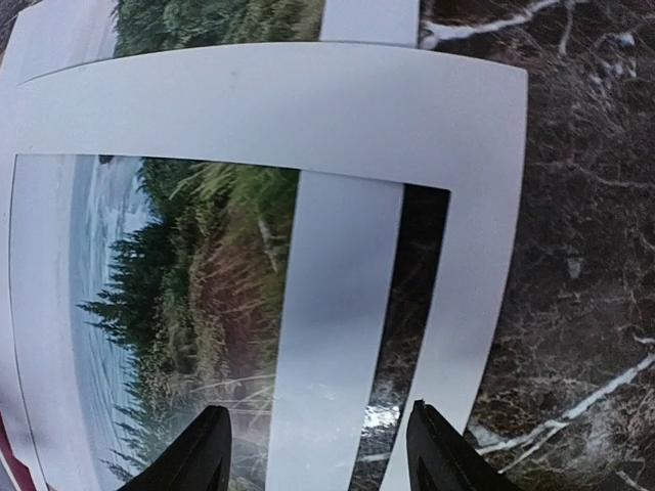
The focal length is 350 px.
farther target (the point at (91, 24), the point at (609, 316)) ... The point at (91, 24).
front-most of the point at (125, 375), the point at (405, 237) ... The point at (405, 237).
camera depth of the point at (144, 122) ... 13.9 centimetres.
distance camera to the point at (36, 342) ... 17.5 centimetres.
